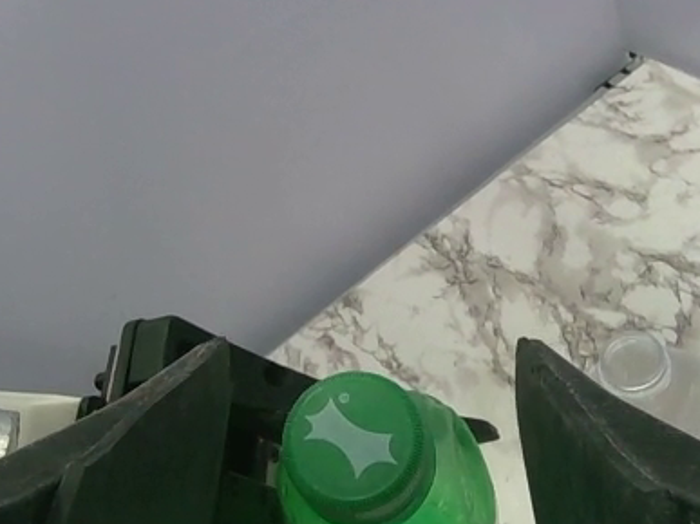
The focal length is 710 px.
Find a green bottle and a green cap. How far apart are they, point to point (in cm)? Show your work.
Green bottle: pixel (386, 488), depth ≈ 14.4 cm
Green cap: pixel (359, 458), depth ≈ 14.6 cm
Offset across the image ≈ 0.8 cm
Depth offset = 14.6 − 14.4 = 0.2 cm
Distance = √(offset across the image² + depth offset²) = √(0.8² + 0.2²) = 0.8 cm
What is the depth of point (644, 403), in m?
0.404
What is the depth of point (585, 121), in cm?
85.8
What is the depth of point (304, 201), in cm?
79.2
